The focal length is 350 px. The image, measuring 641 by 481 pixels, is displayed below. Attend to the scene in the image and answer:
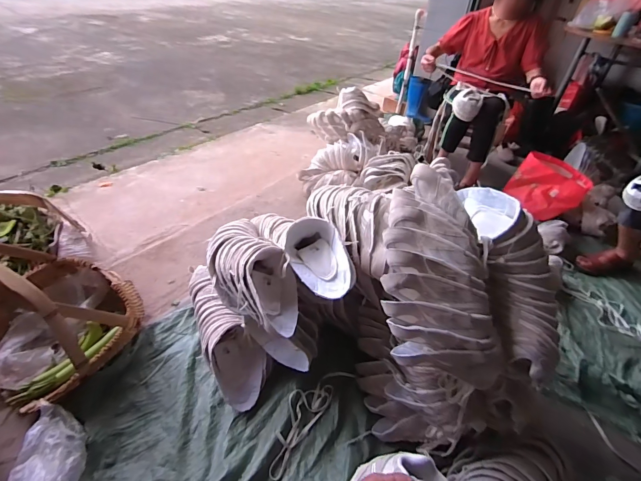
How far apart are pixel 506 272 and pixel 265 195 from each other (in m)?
1.359

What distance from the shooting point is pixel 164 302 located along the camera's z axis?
1.250 m

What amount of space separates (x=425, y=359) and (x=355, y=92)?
1.447 meters

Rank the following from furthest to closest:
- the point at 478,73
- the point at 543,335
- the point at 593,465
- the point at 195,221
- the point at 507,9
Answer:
the point at 478,73
the point at 507,9
the point at 195,221
the point at 593,465
the point at 543,335

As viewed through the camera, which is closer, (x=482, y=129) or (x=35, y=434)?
(x=35, y=434)

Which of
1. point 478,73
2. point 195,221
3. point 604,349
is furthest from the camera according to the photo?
point 478,73

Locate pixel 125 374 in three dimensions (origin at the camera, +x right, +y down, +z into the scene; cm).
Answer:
(-55.4, 38.0, 98.9)

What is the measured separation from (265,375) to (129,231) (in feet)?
3.435

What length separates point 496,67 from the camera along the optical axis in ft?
6.635

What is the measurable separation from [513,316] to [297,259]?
51.7 cm

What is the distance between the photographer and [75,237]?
1.206m

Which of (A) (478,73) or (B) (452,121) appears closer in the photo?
(B) (452,121)

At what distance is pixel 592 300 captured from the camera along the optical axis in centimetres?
147.4

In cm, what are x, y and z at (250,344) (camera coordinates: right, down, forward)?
(-20.5, 30.5, 102.4)

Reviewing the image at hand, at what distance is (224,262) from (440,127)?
5.795 ft

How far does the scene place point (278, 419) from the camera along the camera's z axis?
931 mm

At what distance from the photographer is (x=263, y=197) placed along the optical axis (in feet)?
6.113

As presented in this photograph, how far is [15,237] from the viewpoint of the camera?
1.150 meters

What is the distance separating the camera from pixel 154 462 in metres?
0.841

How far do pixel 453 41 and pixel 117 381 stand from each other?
2.355 m

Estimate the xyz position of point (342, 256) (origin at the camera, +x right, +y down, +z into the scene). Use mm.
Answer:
(53, 41, 861)

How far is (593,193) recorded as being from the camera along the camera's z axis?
1.986m
